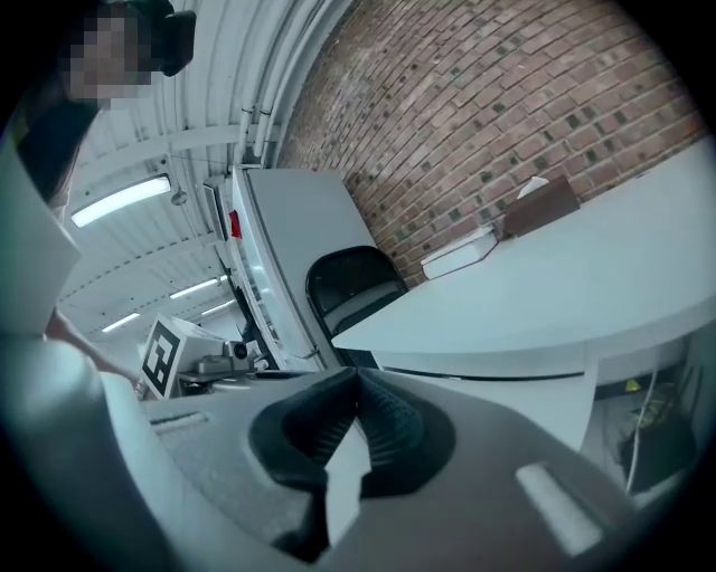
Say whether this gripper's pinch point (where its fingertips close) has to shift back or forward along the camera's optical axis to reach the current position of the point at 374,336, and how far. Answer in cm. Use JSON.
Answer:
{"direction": "forward", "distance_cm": 12.4}

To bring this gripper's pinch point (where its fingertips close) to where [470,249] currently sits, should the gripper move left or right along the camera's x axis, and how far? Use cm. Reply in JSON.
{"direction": "right", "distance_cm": 27.6}

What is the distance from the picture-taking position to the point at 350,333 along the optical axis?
30.2 cm

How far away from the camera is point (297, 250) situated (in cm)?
61.1

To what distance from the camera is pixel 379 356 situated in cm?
31.2

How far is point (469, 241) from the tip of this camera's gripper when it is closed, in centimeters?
40.4

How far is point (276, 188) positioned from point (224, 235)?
8.398ft

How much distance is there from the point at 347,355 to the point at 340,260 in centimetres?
35.6

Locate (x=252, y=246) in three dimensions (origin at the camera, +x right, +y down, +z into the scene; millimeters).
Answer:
(-426, -163, 599)

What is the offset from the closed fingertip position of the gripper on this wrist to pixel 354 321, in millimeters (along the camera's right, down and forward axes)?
(-11, 74, 509)

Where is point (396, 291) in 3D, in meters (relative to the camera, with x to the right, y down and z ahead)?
(0.176, 0.019, 0.775)

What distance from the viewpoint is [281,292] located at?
1.792 feet

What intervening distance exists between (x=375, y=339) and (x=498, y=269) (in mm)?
232

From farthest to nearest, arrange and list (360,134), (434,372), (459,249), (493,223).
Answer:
(360,134) → (493,223) → (459,249) → (434,372)

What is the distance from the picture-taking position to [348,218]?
2.634ft

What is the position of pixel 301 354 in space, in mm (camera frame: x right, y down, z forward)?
(-201, 238, 550)

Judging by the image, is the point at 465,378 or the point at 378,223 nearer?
the point at 465,378

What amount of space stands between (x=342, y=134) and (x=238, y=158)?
1316 mm

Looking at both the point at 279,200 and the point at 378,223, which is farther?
the point at 378,223

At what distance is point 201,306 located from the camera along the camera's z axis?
3100 millimetres

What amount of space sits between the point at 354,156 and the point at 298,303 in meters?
0.87

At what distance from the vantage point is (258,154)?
133.0 cm

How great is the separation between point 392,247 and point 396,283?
222mm

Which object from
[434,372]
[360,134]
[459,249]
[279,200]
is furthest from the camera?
[360,134]

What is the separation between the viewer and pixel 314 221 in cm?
69.3

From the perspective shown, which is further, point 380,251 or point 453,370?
point 380,251

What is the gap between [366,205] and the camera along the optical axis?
90.5 centimetres
